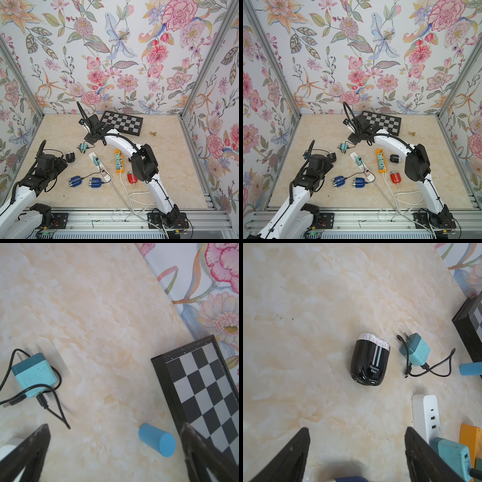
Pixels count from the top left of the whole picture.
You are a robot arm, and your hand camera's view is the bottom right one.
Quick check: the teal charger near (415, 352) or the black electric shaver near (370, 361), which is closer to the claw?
My pick is the black electric shaver.
